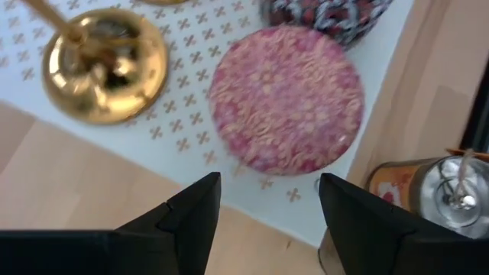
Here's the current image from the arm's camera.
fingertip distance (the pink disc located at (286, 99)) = 3.7 cm
